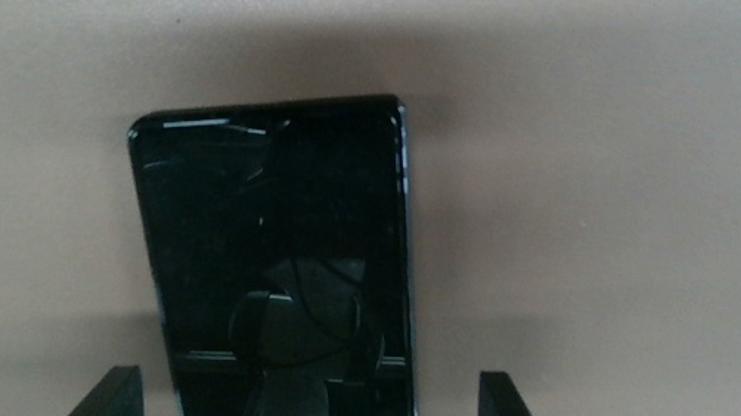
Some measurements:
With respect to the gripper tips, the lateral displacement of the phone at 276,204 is 1 cm to the left.
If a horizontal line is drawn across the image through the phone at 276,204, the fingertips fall below it.
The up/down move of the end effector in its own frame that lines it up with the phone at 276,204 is 5 cm up.
